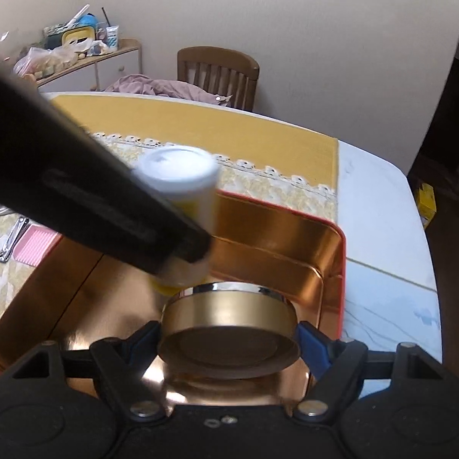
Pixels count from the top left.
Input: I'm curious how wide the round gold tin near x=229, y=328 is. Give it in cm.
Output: Roughly 6.0 centimetres.
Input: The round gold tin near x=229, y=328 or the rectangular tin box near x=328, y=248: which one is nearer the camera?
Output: The round gold tin is the nearer one.
